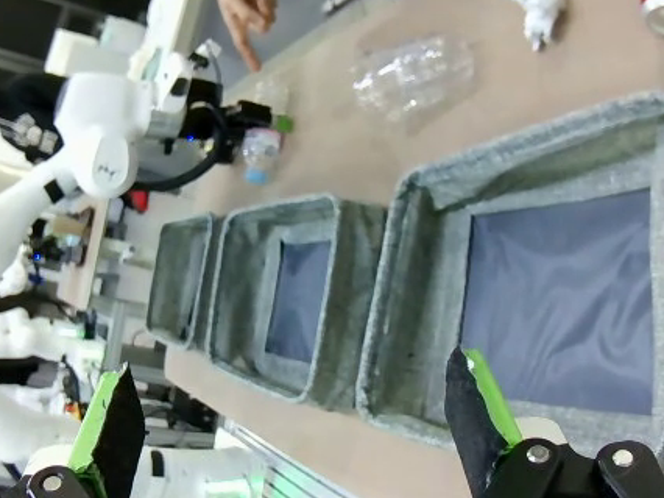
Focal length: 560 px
[request] Roughly how much farther back than point (448, 75) is point (257, 238) in meters? Roughly is fine. Return JSON.
[reply] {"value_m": 0.28}
[request] Can you tell how far point (432, 487) is from the camera in meters? Roughly is fine. Return JSON.
[reply] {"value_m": 0.48}
[request] What's the depth of point (84, 286) in this frame in meters? Roughly is fine. Return JSON.
[reply] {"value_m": 2.32}
[request] Distance of point (550, 205) from the lens in meters? Roughly is fine. Return JSON.
[reply] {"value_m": 0.43}
[request] What's the camera depth reading for point (233, 372) in meters? Roughly is fine. Return JSON.
[reply] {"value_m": 0.72}
[request] Give the 3D distance separating point (233, 372) and point (550, 205). Give it in meters. Roughly is fine. Return JSON.
[reply] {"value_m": 0.46}
